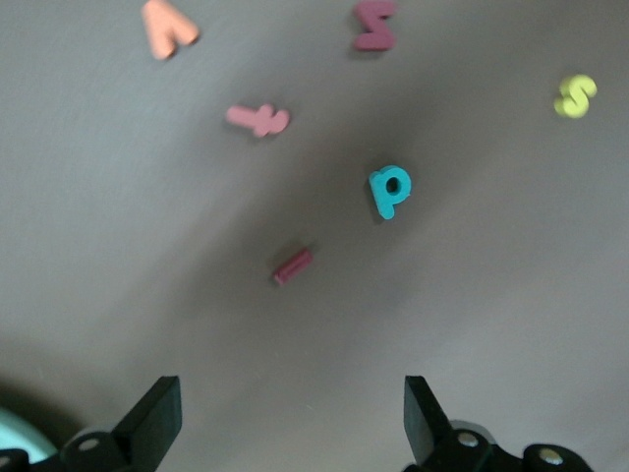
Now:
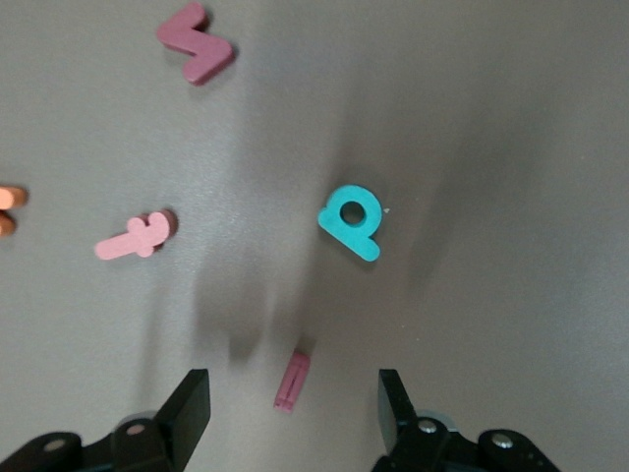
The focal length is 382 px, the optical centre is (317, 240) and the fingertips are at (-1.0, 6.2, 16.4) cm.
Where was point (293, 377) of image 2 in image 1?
[298, 263]
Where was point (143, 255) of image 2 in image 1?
[256, 134]
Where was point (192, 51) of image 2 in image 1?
[371, 29]
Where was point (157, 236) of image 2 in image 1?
[273, 127]
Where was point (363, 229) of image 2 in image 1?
[393, 198]
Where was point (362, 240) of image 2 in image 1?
[388, 204]
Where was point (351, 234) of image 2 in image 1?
[384, 197]
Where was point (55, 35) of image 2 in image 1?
out of view
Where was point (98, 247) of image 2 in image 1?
[231, 109]
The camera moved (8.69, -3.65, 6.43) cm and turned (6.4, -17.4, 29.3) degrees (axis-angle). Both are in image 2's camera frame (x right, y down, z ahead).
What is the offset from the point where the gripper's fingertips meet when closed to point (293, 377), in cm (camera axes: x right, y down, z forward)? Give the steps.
In image 1: (298, 263)
Lens distortion: small
Without the rotation = (298, 263) rotated by (-6.4, 17.4, -29.3) degrees = (437, 283)
Disparity in x = 437 - 293 = 144 px
Pixels from centre = 437 - 317 = 120 px
Depth = (focal length * move right - pixels from centre * move ahead) / disparity = (382 * 8.69 - 120 * 6.43) / 144 = (3319.58 - 771.6) / 144 = 2547.98 / 144 = 17.7 cm
Right of the camera = (x - centre x) * depth / focal length = (293 - 317) * 17.7 / 382 = -1.1 cm
Down from the camera = (y - centre y) * depth / focal length = (377 - 240) * 17.7 / 382 = 6.3 cm
Offset = (right, down, depth) - fingertips = (-1.1, 6.3, 17.7) - (-1.0, 6.2, 16.4) = (-0.1, 0.1, 1.3) cm
Between the fingers? maybe
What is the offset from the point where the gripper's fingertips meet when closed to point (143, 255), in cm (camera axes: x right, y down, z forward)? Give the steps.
In image 1: (256, 134)
Lens distortion: small
Without the rotation = (256, 134) rotated by (-6.4, 17.4, -29.3) degrees = (336, 192)
Disparity in x = 336 - 143 = 193 px
Pixels from centre = 336 - 317 = 19 px
Depth = (focal length * move right - pixels from centre * move ahead) / disparity = (382 * 8.69 - 19 * 6.43) / 193 = (3319.58 - 122.17) / 193 = 3197.41 / 193 = 16.6 cm
Right of the camera = (x - centre x) * depth / focal length = (143 - 317) * 16.6 / 382 = -7.6 cm
Down from the camera = (y - centre y) * depth / focal length = (255 - 240) * 16.6 / 382 = 0.7 cm
Offset = (right, down, depth) - fingertips = (-7.6, 0.7, 16.6) - (-1.0, 6.2, 16.4) = (-6.6, -5.5, 0.2) cm
Between the fingers? no
